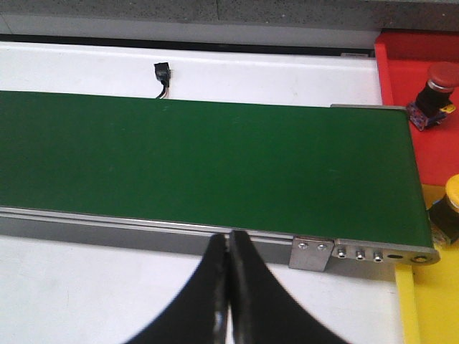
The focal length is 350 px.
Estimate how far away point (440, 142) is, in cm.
41.7
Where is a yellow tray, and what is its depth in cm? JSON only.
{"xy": [427, 288], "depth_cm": 32.4}
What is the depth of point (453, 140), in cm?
41.9
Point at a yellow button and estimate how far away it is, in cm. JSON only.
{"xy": [452, 188], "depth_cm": 30.2}
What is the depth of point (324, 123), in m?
0.359
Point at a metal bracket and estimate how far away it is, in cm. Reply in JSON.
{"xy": [311, 252], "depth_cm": 30.7}
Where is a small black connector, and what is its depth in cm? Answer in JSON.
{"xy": [161, 68], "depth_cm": 51.3}
